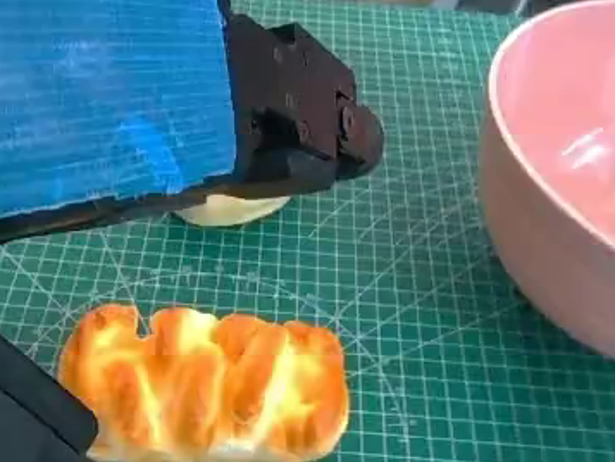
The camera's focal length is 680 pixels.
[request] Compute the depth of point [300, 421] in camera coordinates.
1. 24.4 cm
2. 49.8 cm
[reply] 1.
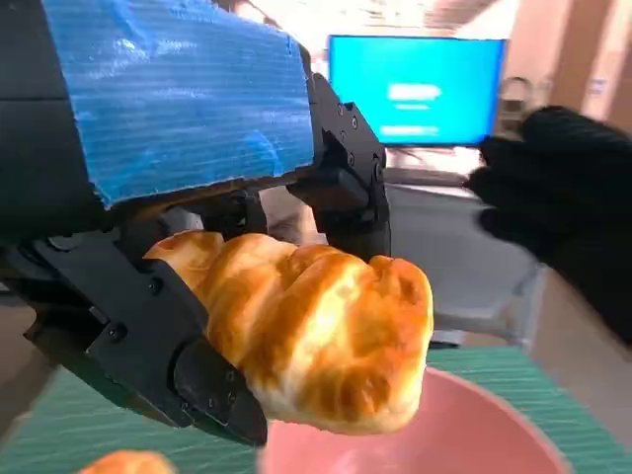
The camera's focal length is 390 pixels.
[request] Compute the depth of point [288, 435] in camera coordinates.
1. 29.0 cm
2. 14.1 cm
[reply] 1.
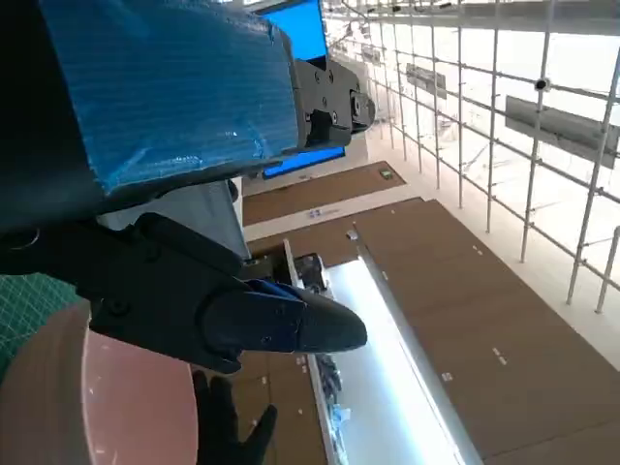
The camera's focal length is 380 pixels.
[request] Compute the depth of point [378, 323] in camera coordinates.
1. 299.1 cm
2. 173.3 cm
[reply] 1.
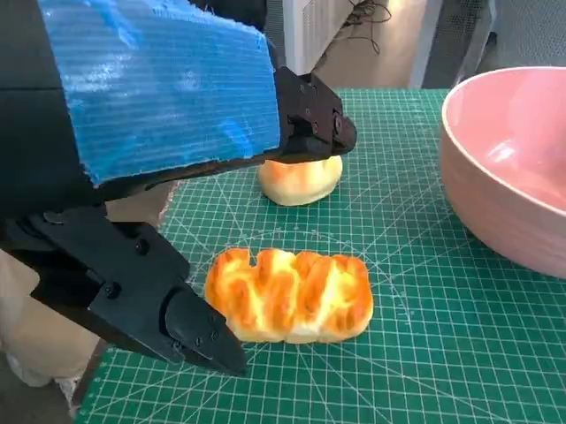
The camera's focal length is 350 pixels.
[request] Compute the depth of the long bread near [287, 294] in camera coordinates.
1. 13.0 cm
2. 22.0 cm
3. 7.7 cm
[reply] 2.
